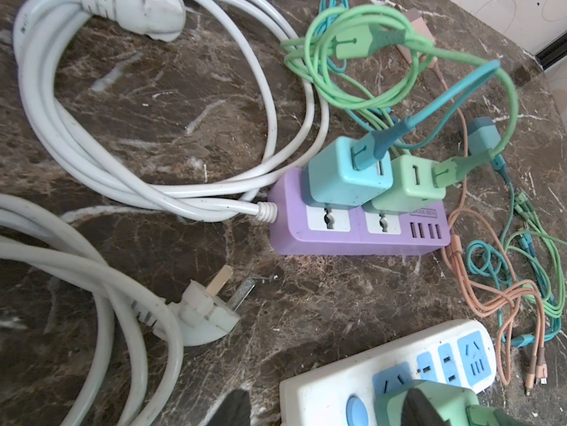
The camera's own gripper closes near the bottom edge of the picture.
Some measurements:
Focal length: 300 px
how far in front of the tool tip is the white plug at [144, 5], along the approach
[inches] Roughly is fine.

Around 6 inches to go.

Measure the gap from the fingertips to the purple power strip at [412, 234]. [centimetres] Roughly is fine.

I estimate 18 centimetres.

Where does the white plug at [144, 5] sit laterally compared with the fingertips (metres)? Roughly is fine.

That's 0.10 metres left.

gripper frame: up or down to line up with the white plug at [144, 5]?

Go up.

